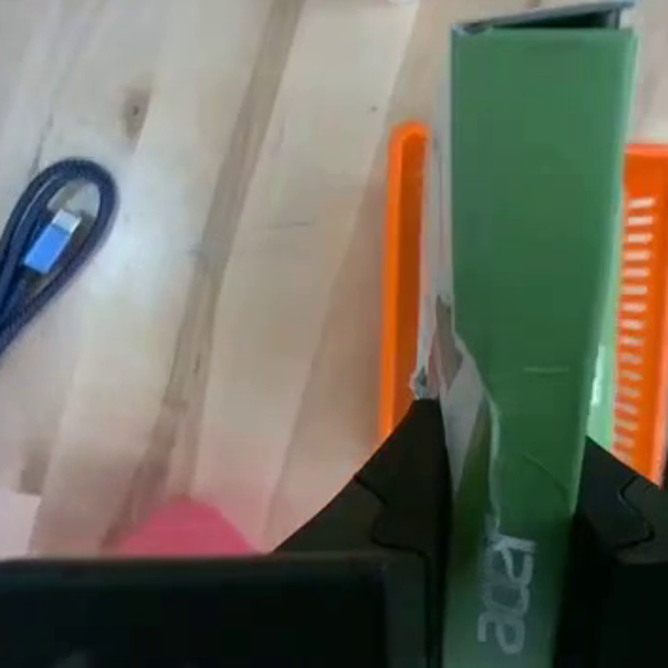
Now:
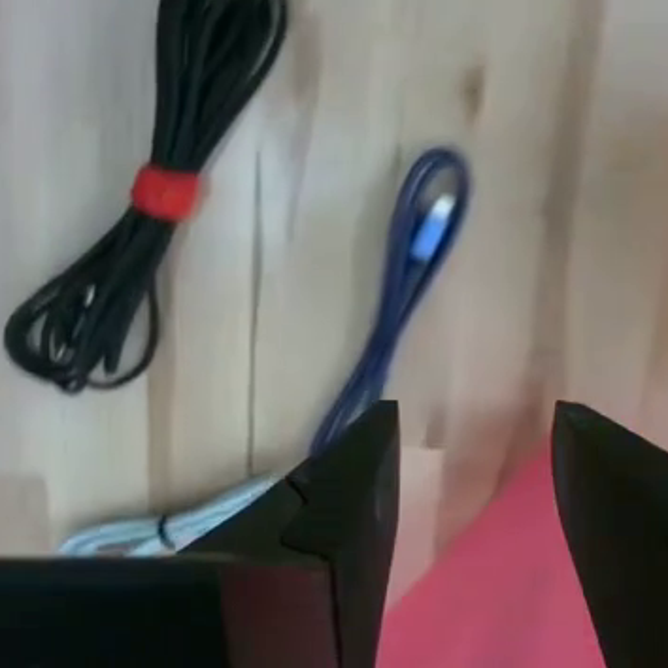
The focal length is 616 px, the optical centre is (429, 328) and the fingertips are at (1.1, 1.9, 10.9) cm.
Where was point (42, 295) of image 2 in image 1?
out of view
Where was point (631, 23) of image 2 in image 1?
[314, 84]
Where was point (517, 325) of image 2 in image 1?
[155, 365]
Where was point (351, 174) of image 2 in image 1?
out of view
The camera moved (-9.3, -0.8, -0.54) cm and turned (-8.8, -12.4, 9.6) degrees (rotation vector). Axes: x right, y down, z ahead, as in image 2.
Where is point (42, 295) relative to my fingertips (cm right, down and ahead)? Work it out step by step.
Same point in image 1: out of view, so can't triangulate
Depth by eye: about 23.8 cm
Right of the camera = (x - centre x) * depth / focal length = (42 - 429) * 23.8 / 616 = -15.0 cm
Down from the camera = (y - centre y) * depth / focal length = (295 - 328) * 23.8 / 616 = -1.3 cm
From the fingertips = (right, down, depth) - fingertips = (-15.0, -1.3, 23.8) - (1.1, 1.9, 10.9) = (-16.1, -3.2, 12.9) cm
Would the fingertips close on that exact spot? no
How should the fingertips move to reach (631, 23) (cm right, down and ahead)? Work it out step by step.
Same point in image 1: (314, 84)
Lens distortion: small
With the camera's turn undone = (314, 84) rotated by (8.8, 12.4, -9.6) degrees = (396, -12)
Parallax in x = 396 - 631 = -235 px
Pixels from centre = 396 - 429 = -33 px
Depth = (focal length * move right - pixels from centre * move ahead) / parallax = (616 * (-9.3) - (-33) * (-0.54)) / (-235) = (-5728.8 - 17.82) / (-235) = -5746.62 / (-235) = 24.5 cm
Right of the camera: about 8.1 cm
Down from the camera: about -12.3 cm
From the fingertips = (right, down, depth) - fingertips = (8.1, -12.3, 24.5) - (1.1, 1.9, 10.9) = (7.0, -14.2, 13.6) cm
Would the fingertips close on that exact spot? no
